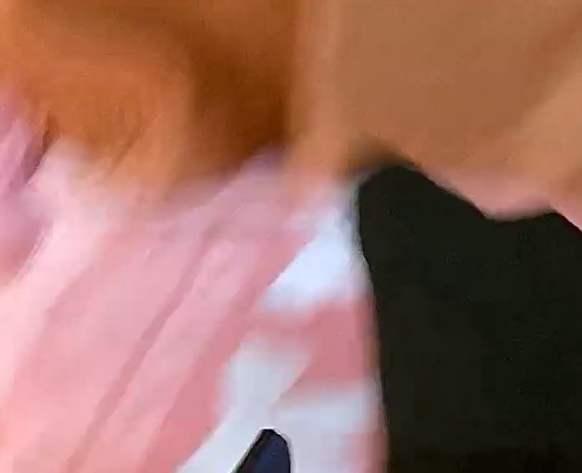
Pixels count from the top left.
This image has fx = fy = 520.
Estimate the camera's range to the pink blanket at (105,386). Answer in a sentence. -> Looking through the camera, the pink blanket at (105,386) is about 28.5 centimetres away.
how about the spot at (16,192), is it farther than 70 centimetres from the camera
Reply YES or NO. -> NO
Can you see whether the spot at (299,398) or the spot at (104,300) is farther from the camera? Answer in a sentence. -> Of the spot at (299,398) and the spot at (104,300), the camera is farther from the spot at (104,300).
